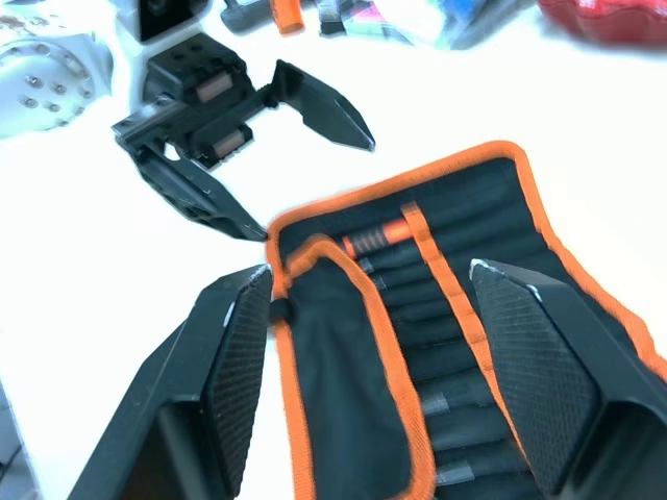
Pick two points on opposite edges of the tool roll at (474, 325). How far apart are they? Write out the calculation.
True size ≈ 16.7 cm
Endpoints: (279, 350), (622, 307)
Apparent size = √((622 − 279)² + (350 − 307)²) = 346 px
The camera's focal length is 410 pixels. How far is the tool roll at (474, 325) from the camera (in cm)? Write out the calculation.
Depth = focal length × true size / apparent size = 410 × 16.7 / 346 = 19.8 cm
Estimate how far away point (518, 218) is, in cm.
24.0
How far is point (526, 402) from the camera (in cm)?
7.6
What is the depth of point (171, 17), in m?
0.211
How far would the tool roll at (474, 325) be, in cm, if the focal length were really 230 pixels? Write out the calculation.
Depth = focal length × true size / apparent size = 230 × 16.7 / 346 = 11.1 cm
